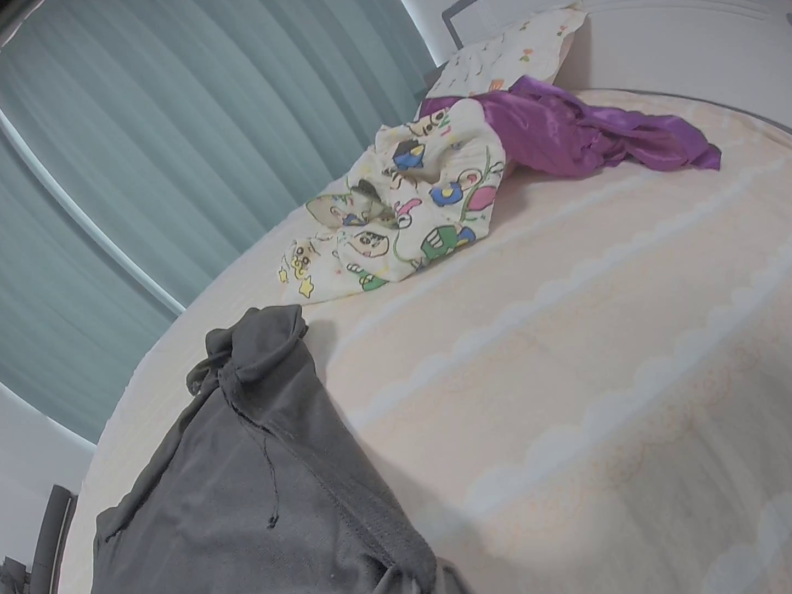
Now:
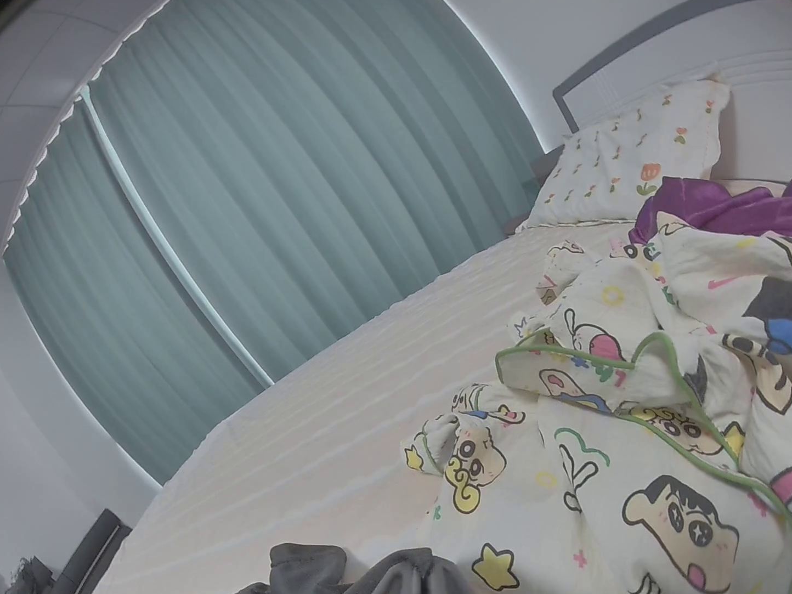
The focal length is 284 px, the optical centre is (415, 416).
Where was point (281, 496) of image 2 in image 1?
hidden
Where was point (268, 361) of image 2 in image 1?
[177, 288]
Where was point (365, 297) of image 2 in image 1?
[263, 211]
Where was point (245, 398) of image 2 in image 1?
[160, 330]
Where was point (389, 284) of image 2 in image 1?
[286, 196]
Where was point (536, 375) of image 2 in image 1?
[329, 213]
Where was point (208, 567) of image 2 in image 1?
[165, 407]
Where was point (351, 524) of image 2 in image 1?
hidden
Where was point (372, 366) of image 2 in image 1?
[269, 257]
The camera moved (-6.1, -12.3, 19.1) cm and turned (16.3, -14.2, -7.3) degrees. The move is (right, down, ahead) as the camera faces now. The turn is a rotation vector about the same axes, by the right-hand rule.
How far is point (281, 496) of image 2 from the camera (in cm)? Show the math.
In image 1: hidden, so can't triangulate
Depth by eye ≈ 31.4 cm
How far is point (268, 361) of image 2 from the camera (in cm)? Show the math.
In image 1: (177, 288)
Lens distortion: too large to triangulate
Depth by eye ≈ 141.1 cm
